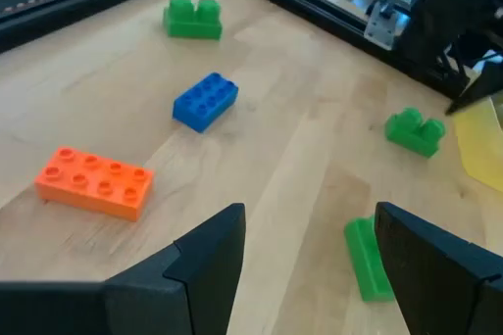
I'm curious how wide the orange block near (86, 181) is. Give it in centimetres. about 3.6 cm
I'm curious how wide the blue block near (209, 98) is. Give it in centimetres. about 3.4 cm
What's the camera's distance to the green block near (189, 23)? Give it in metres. about 0.362 m
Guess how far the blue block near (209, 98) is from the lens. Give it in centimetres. about 29.1 cm
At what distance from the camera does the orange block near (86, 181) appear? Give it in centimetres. about 20.3 cm
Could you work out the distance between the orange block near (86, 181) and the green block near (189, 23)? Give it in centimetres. about 23.7 cm
